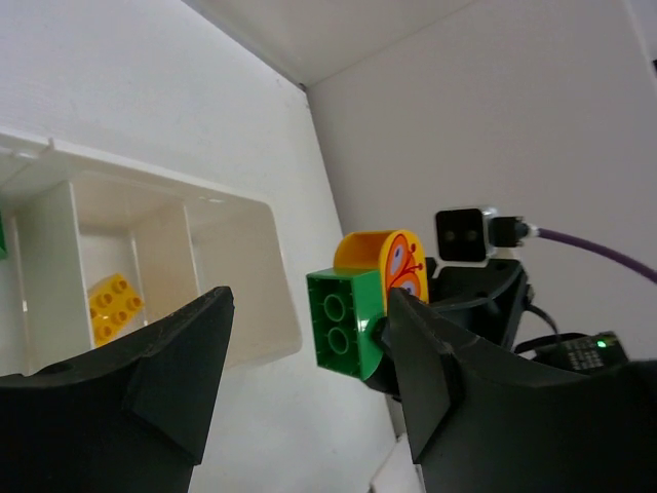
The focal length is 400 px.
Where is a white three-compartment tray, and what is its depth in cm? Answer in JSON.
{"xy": [89, 215], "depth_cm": 28.3}
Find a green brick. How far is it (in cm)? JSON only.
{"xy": [345, 297], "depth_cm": 18.3}
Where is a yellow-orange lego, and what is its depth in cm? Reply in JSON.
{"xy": [115, 302], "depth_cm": 28.0}
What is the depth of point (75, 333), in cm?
22.1
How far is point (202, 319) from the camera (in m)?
0.112
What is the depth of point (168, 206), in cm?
30.8
